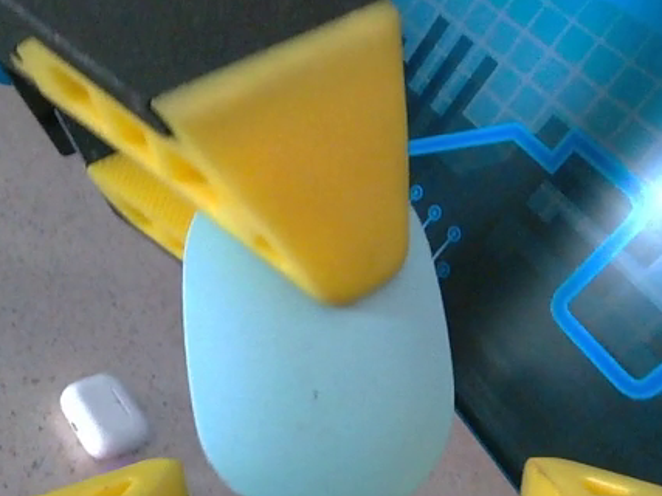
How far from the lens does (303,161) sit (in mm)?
79

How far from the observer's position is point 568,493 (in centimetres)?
7.4

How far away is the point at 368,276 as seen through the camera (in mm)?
91

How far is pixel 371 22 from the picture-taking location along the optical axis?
0.08 metres

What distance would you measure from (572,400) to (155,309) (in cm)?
41.1

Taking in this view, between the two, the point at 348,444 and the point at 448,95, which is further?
the point at 448,95

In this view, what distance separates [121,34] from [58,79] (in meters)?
0.02

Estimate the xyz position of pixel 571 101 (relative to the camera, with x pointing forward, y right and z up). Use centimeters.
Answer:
(60.6, 24.2, 14.7)

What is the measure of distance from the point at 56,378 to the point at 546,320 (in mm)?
456

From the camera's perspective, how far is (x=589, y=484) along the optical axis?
0.256 feet

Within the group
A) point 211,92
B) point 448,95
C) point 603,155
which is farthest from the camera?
point 448,95

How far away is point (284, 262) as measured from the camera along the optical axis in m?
0.09

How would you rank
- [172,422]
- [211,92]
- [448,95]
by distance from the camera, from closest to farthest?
[211,92] < [172,422] < [448,95]

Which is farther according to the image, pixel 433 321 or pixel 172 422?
pixel 172 422

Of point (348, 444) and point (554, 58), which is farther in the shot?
point (554, 58)

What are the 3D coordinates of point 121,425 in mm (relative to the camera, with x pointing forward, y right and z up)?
(397, -137, -117)

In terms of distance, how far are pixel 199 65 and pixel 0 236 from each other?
0.49 meters

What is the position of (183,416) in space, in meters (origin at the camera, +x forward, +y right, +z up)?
(0.455, -0.111, -0.127)

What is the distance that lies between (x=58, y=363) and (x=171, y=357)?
0.294 ft

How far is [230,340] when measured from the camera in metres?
0.09

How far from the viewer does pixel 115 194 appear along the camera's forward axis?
0.14 metres

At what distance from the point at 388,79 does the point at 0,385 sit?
405 millimetres

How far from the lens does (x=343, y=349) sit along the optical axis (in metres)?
0.09
